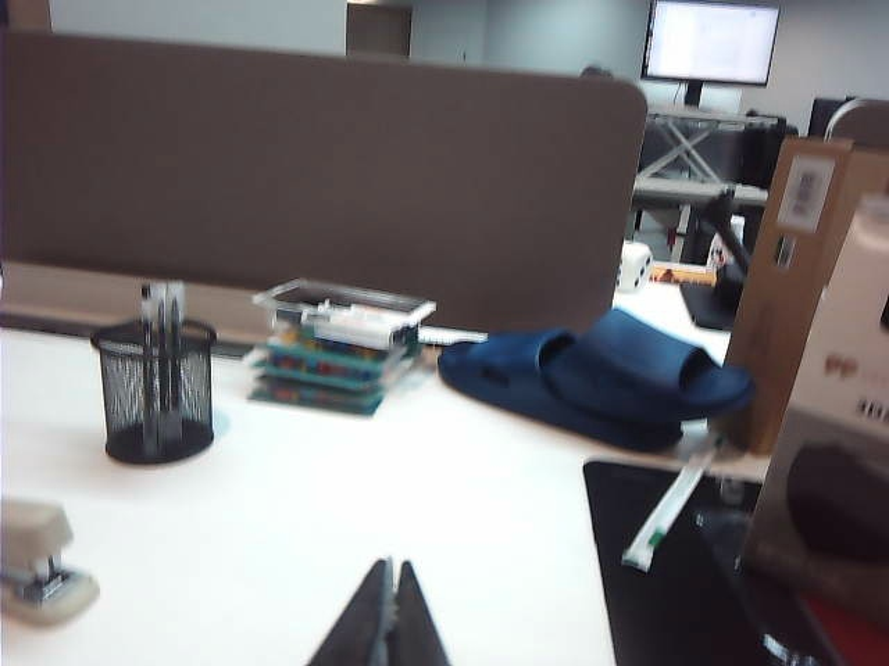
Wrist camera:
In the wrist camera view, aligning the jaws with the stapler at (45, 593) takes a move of 8.8 inches left and 9.1 inches down.
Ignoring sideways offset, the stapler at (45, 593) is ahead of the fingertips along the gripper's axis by 6.3 inches.
